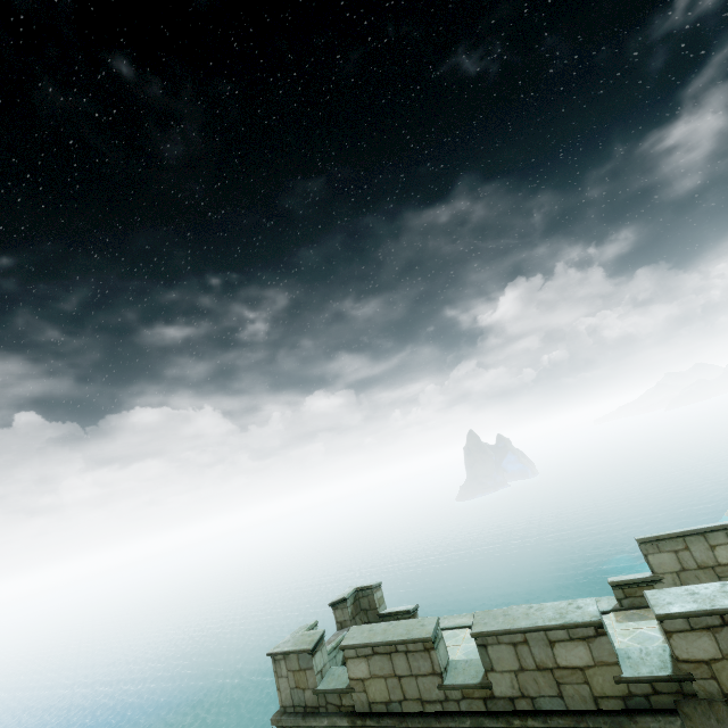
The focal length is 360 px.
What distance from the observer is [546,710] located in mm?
6125

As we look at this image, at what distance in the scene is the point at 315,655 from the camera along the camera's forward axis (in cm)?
841

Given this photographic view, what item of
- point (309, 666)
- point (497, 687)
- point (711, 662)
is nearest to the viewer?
point (711, 662)

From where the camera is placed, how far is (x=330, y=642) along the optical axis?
1023 centimetres

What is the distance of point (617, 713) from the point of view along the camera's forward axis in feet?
18.5

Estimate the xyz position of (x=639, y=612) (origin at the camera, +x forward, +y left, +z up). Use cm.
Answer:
(816, -618, -557)

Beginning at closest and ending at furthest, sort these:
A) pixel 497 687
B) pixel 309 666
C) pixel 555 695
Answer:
pixel 555 695, pixel 497 687, pixel 309 666

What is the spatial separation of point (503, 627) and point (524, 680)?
822mm

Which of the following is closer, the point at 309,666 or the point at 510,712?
the point at 510,712

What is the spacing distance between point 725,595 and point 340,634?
9000mm

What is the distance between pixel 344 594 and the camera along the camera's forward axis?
11.4 metres

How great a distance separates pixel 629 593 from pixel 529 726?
4.22 meters

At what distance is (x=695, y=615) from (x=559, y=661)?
2.20 m

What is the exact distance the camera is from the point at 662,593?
600cm

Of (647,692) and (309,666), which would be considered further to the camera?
(309,666)

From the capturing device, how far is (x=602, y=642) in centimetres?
592

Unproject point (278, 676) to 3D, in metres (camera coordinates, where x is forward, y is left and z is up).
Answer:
(8.60, 2.03, -7.38)

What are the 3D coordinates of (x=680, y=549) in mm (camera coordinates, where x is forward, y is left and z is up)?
(8164, -7105, -4171)

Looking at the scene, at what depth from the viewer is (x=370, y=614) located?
11.2 metres

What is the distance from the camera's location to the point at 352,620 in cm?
1085

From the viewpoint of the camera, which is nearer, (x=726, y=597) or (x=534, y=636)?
(x=726, y=597)

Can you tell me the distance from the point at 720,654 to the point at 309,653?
24.6 ft

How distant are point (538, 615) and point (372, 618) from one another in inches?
249
